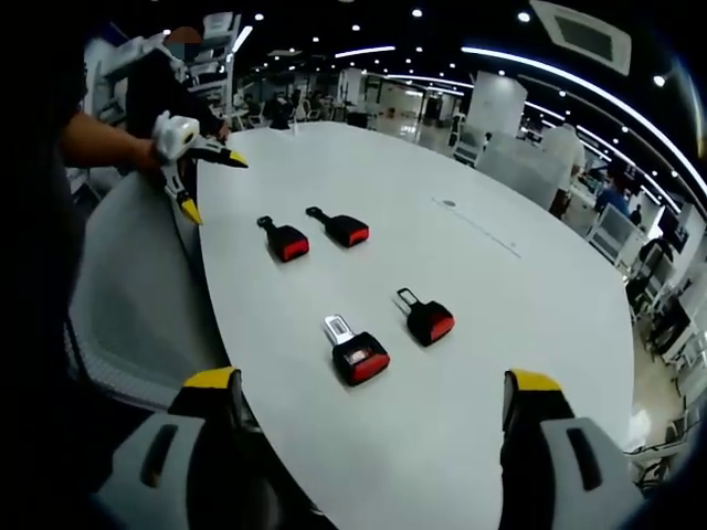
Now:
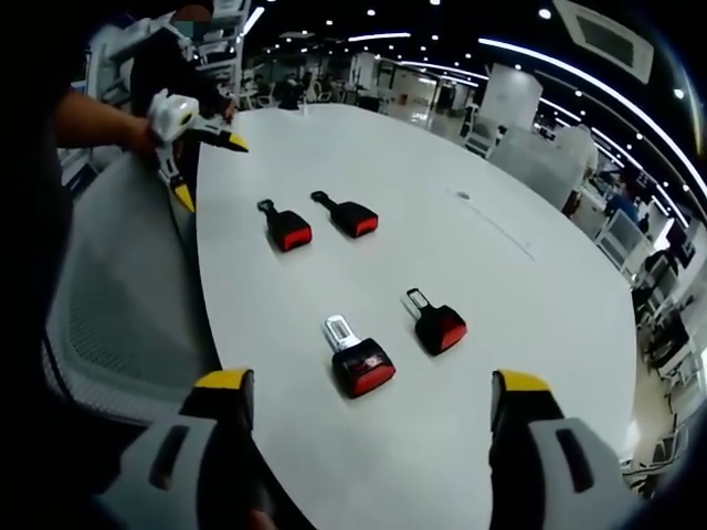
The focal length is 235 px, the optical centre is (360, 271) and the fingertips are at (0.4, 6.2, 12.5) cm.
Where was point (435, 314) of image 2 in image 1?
[424, 309]
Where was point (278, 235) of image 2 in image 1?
[279, 247]
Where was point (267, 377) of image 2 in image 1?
[271, 372]
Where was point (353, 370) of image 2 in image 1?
[351, 360]
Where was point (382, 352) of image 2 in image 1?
[377, 343]
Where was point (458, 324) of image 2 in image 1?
[446, 316]
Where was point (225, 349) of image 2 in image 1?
[233, 348]
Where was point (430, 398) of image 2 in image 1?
[424, 384]
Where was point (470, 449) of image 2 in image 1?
[469, 438]
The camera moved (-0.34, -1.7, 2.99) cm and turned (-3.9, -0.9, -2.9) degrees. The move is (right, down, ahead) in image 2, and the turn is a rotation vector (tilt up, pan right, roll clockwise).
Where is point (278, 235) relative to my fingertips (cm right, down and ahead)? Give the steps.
In image 1: (279, 247)
Lens distortion: small
Corrected for the turn = (279, 247) rotated by (3.9, 0.9, 2.9) degrees = (284, 227)
Shift in y = 227 − 235 = -8 px, too small to triangulate
Estimated depth ≈ 30.6 cm
Right of the camera ≈ -11.3 cm
Down from the camera ≈ -4.9 cm
From the fingertips = (right, down, depth) − fingertips = (-11.3, -4.9, 30.6) − (0.4, 6.2, 12.5) = (-11.7, -11.1, 18.1) cm
Would the fingertips close on that exact spot? no
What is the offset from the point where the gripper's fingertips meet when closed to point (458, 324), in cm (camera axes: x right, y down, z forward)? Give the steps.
In image 1: (446, 316)
Lens distortion: small
Corrected for the turn = (446, 316) rotated by (3.9, 0.9, 2.9) degrees = (447, 304)
Shift in y = 304 − 324 = -20 px
Pixels from centre = 304 − 271 = 33 px
Depth = (focal length × move down − pixels from centre × move ahead) / shift = (235 × (-1.7) − 33 × 2.99) / (-20) = (-399.5 − 98.67) / (-20) = -498.17 / (-20) = 24.9 cm
Right of the camera ≈ 11.3 cm
Down from the camera ≈ 6.1 cm
From the fingertips = (right, down, depth) − fingertips = (11.3, 6.1, 24.9) − (0.4, 6.2, 12.5) = (10.9, -0.1, 12.4) cm
Would the fingertips close on that exact spot? no
